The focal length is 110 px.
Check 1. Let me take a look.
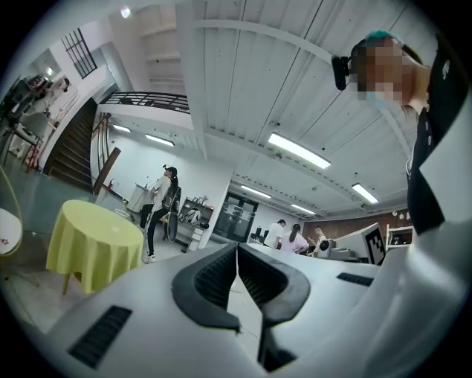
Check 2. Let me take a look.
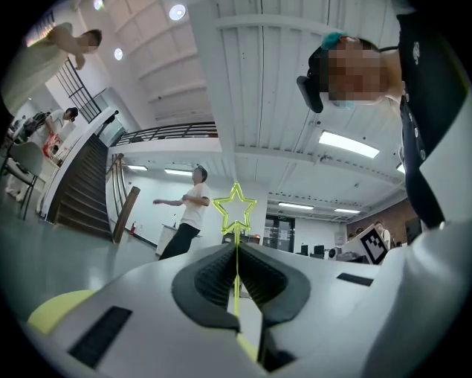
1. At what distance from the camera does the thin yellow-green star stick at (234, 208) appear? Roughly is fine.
293 cm.
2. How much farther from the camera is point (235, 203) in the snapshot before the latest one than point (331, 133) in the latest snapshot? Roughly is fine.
402 cm.
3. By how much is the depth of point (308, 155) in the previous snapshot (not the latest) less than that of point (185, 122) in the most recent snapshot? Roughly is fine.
379 cm.
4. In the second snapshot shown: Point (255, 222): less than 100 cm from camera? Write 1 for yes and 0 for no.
0
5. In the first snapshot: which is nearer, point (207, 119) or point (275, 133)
Point (275, 133).
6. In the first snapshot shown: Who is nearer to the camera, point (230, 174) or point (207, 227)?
Point (207, 227).
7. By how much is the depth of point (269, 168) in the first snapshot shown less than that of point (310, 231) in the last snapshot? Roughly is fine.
106 cm.
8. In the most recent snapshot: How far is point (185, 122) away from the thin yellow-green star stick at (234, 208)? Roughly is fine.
561 cm.
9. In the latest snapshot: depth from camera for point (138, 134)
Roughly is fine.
349 cm.
